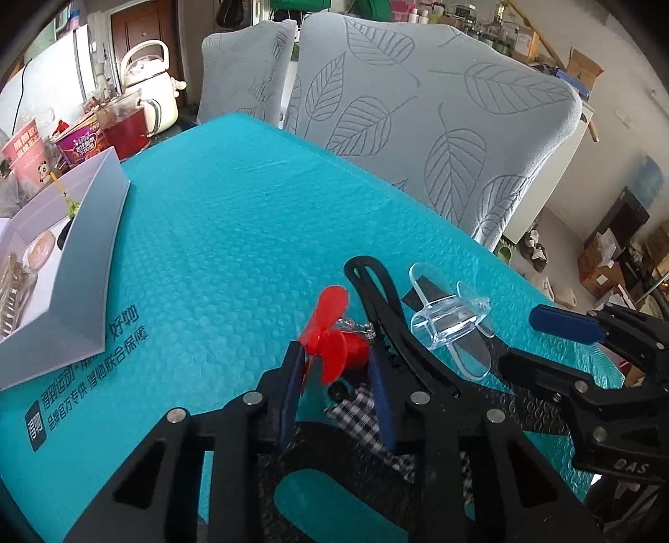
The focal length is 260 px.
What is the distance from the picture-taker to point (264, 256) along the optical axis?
16.9 centimetres

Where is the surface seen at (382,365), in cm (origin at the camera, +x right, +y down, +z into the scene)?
(2.0, 3.3, 9.7)

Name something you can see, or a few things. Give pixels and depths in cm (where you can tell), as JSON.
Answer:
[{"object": "white box", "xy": [80, 259]}, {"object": "teal worktop", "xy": [218, 234], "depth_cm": 17.9}, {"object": "little red fan", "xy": [335, 347], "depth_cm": 10.7}, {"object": "small metal chain", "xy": [353, 326]}, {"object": "black clip", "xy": [376, 301], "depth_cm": 13.2}]

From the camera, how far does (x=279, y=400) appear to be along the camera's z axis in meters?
0.078

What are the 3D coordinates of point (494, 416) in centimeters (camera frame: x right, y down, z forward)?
(5.1, 4.3, 6.1)

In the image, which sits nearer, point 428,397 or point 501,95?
point 428,397

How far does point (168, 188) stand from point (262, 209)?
12.0 centimetres

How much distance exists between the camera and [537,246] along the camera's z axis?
1.220 m

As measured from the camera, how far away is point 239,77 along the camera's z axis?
486 millimetres

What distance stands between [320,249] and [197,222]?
0.351ft

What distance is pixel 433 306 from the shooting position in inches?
5.18

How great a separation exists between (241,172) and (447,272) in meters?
0.203

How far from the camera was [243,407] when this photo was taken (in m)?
0.072

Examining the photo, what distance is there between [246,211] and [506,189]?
302 millimetres

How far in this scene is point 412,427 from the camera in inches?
2.63

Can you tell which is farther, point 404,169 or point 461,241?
point 404,169

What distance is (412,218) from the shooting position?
0.192 metres
